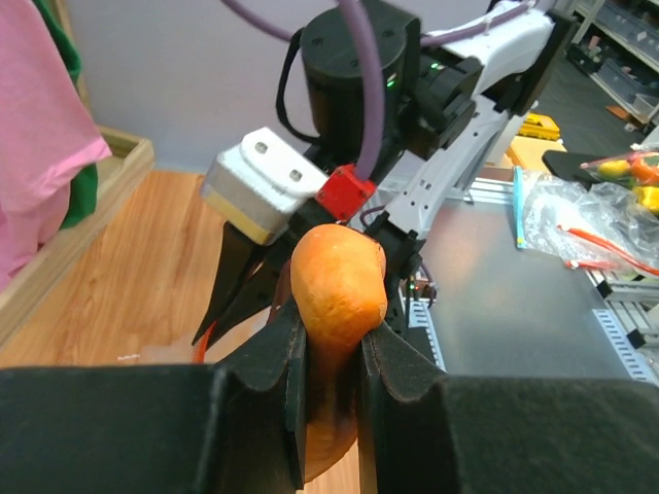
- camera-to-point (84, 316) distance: 529 millimetres.
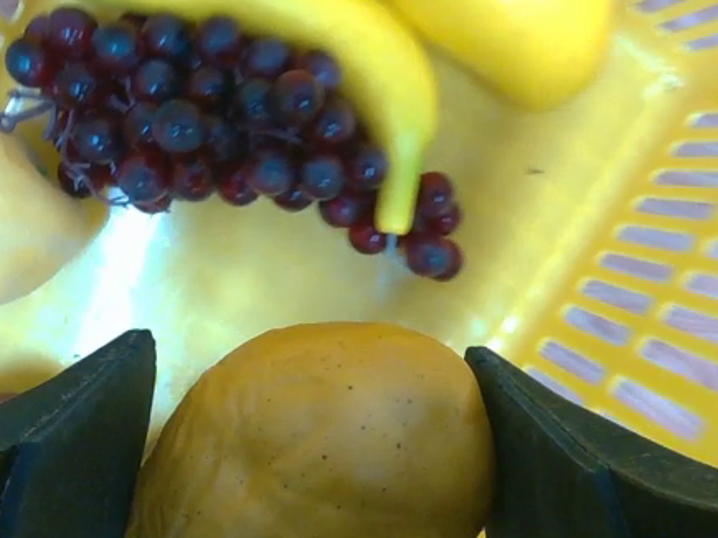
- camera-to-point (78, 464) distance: 97 millimetres.
